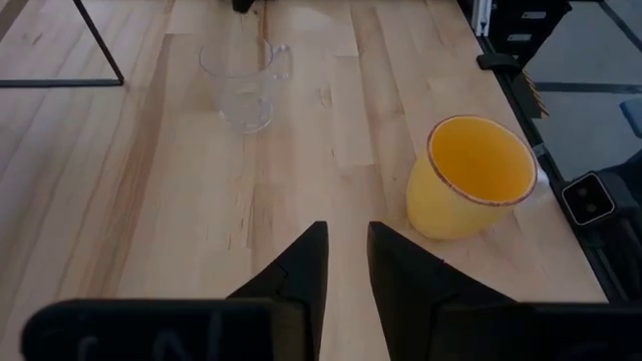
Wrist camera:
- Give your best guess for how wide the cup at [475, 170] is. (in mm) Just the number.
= 115
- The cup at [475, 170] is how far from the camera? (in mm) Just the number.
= 305
